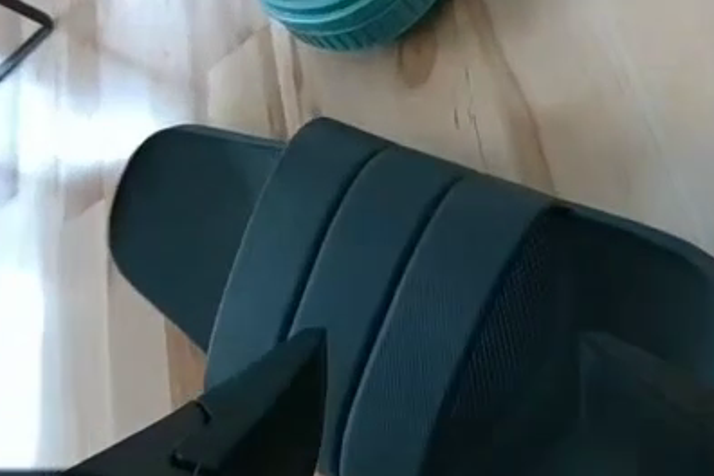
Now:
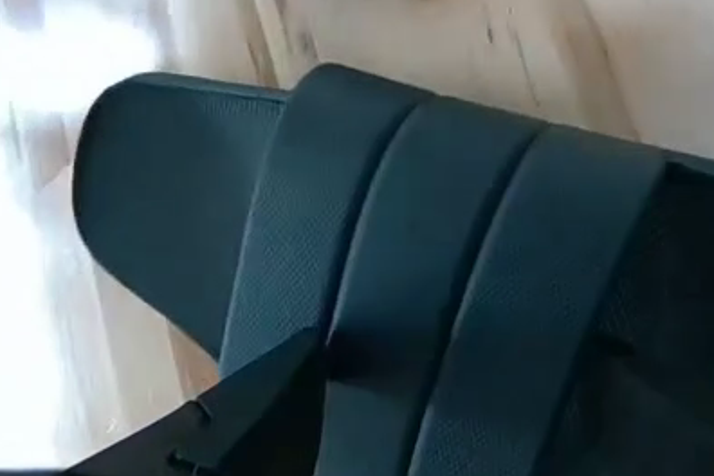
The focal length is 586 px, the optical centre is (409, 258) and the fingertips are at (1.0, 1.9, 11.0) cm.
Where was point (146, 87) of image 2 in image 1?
[183, 136]
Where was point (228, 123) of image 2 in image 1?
[245, 166]
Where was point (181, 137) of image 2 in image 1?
[205, 176]
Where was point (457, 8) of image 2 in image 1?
[433, 96]
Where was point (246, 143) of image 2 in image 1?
[254, 179]
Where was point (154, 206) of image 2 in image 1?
[174, 229]
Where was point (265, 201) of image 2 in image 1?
[257, 224]
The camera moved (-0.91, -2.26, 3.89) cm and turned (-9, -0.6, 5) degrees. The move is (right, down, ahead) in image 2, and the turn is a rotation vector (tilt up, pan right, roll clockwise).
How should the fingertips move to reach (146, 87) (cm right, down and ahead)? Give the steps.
In image 1: (183, 136)
Lens distortion: small
Corrected for the turn = (183, 136) rotated by (9, 0.6, -5) degrees = (166, 58)
Disparity in y = 58 - 87 = -29 px
Pixels from centre = 58 - 258 = -200 px
Depth = (focal length * move down - pixels from centre * move ahead) / disparity = (586 * (-2.26) - (-200) * 3.89) / (-29) = (-1324.36 - (-778)) / (-29) = -546.36 / (-29) = 18.8 cm
Right of the camera = (x - centre x) * depth / focal length = (146 - 409) * 18.8 / 586 = -8.4 cm
Down from the camera = (y - centre y) * depth / focal length = (87 - 258) * 18.8 / 586 = -5.5 cm
Offset = (right, down, depth) - fingertips = (-8.4, -5.5, 18.8) - (1.0, 1.9, 11.0) = (-9.4, -7.4, 7.8) cm
Between the fingers? no
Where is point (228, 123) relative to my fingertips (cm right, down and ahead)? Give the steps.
In image 1: (245, 166)
Lens distortion: small
Corrected for the turn = (245, 166) rotated by (9, 0.6, -5) degrees = (234, 84)
Disparity in y = 84 - 123 = -39 px
Pixels from centre = 84 - 258 = -174 px
Depth = (focal length * move down - pixels from centre * move ahead) / disparity = (586 * (-2.26) - (-174) * 3.89) / (-39) = (-1324.36 - (-676.86)) / (-39) = -647.5 / (-39) = 16.6 cm
Right of the camera = (x - centre x) * depth / focal length = (228 - 409) * 16.6 / 586 = -5.1 cm
Down from the camera = (y - centre y) * depth / focal length = (123 - 258) * 16.6 / 586 = -3.8 cm
Offset = (right, down, depth) - fingertips = (-5.1, -3.8, 16.6) - (1.0, 1.9, 11.0) = (-6.1, -5.7, 5.6) cm
Between the fingers? no
